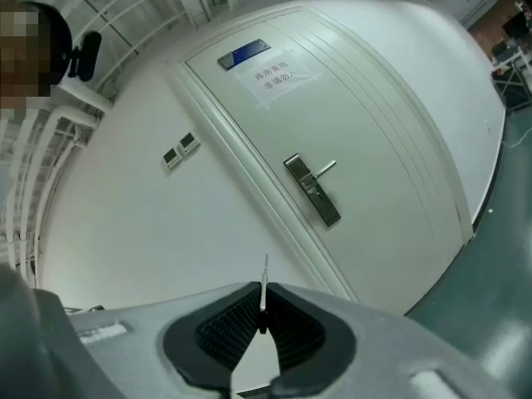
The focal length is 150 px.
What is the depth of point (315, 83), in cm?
59.1
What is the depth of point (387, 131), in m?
0.580
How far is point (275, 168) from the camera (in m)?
0.615
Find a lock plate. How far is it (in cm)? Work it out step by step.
Pixel: (312, 189)
Edge pixels: (290, 157), (335, 222)
Apparent size = √((335 - 290)² + (222 - 157)²) = 79 px
Real size ≈ 33.1 cm
Distance = focal length × real size / apparent size = 150 × 33.1 / 79 = 62.8 cm
